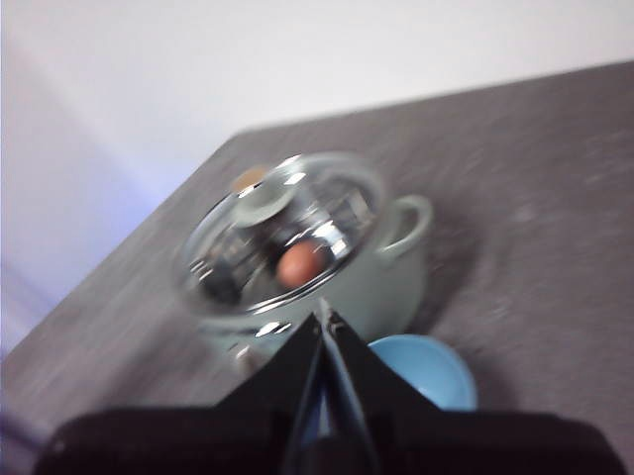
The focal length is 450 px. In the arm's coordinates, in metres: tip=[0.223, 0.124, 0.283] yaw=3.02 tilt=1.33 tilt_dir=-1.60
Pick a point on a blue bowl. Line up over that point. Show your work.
Blue bowl: at (419, 358)
Where the gripper would land: below the picture
Gap right in the picture: about 0.000 m
Gap up in the picture: about 0.156 m
Picture right, in the arm's axes = (cos(yaw), sin(yaw)) = (cos(3.02), sin(3.02)) = (-0.993, 0.121)
Picture up, in the arm's axes = (-sin(yaw), cos(yaw)) = (-0.121, -0.993)
Move = gap right * picture right + gap up * picture up = 0.000 * (-0.993, 0.121) + 0.156 * (-0.121, -0.993) = (-0.019, -0.155) m
Target = tip + move = (0.223, 0.124) + (-0.019, -0.155) = (0.204, -0.031) m
Distance to move = sqrt((-0.019)^2 + (-0.155)^2) = 0.156 m
Lined up already (within 0.02 m)? 0.156 >= 0.02, so no
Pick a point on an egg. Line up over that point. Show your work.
Egg: at (300, 264)
Where the gripper would land: below the picture
Gap right in the picture: about -0.097 m
Gap up in the picture: about 0.272 m
Picture right, in the arm's axes = (cos(yaw), sin(yaw)) = (cos(3.02), sin(3.02)) = (-0.993, 0.121)
Picture up, in the arm's axes = (-sin(yaw), cos(yaw)) = (-0.121, -0.993)
Move = gap right * picture right + gap up * picture up = -0.097 * (-0.993, 0.121) + 0.272 * (-0.121, -0.993) = (0.063, -0.282) m
Target = tip + move = (0.223, 0.124) + (0.063, -0.282) = (0.286, -0.158) m
Distance to move = sqrt(0.063^2 + (-0.282)^2) = 0.289 m
Lined up already (within 0.02 m)? 0.289 >= 0.02, so no
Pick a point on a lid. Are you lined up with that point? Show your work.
Lid: at (287, 228)
Where the gripper would land: below the picture
Gap right in the picture: about -0.119 m
Gap up in the picture: about 0.352 m
Picture right, in the arm's axes = (cos(yaw), sin(yaw)) = (cos(3.02), sin(3.02)) = (-0.993, 0.121)
Picture up, in the arm's axes = (-sin(yaw), cos(yaw)) = (-0.121, -0.993)
Move = gap right * picture right + gap up * picture up = -0.119 * (-0.993, 0.121) + 0.352 * (-0.121, -0.993) = (0.076, -0.364) m
Target = tip + move = (0.223, 0.124) + (0.076, -0.364) = (0.299, -0.240) m
Distance to move = sqrt(0.076^2 + (-0.364)^2) = 0.372 m
Lined up (within 0.02 m)? 0.372 >= 0.02, so no
